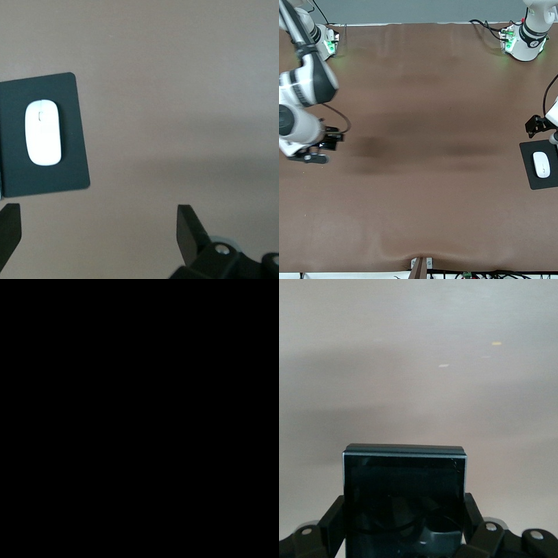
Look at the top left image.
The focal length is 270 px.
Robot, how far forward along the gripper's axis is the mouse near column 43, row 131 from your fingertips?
29.7 centimeters
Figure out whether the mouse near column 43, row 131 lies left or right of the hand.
left
